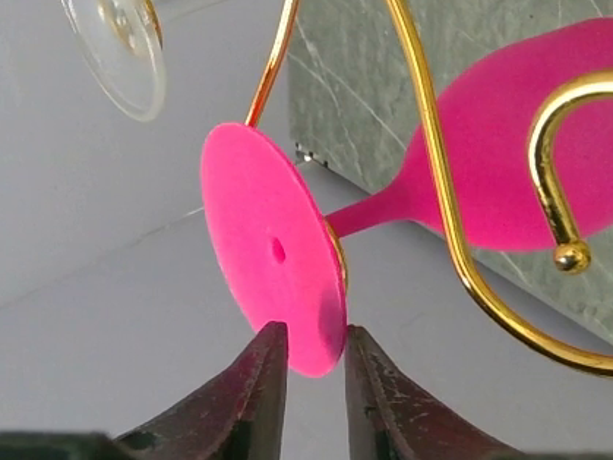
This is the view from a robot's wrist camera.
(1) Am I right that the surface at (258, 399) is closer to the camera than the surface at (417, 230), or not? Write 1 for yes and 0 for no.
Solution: 1
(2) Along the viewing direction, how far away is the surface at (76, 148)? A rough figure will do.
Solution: 0.57 m
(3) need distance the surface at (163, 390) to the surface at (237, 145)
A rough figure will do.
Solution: 0.40 m
